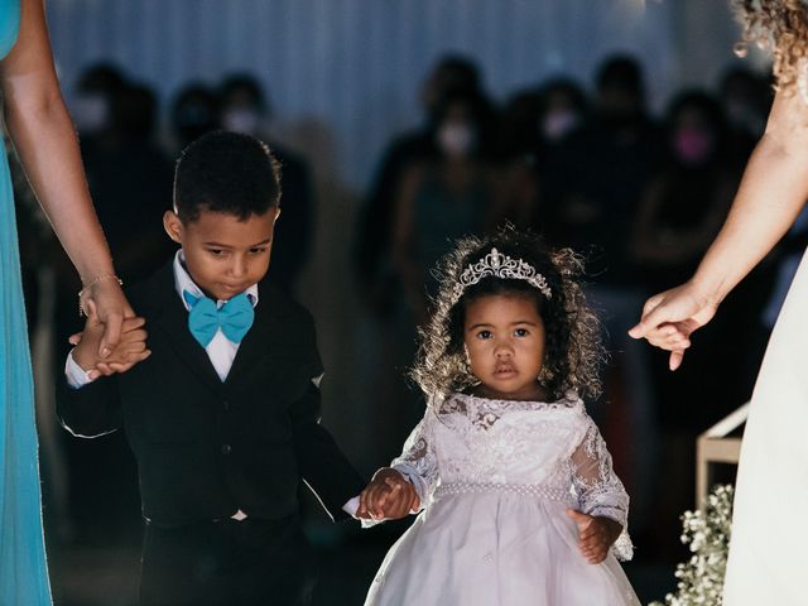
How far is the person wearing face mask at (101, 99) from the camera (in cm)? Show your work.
Endpoints: (106, 61), (84, 138)
Real span ≈ 34.5 cm
Span in pixels = √((106 - 84)² + (138 - 61)²) = 80 px
Focal length ≈ 1570 px
Depth = focal length × real span / span in pixels = 1570 × 34.5 / 80 = 677.1 cm
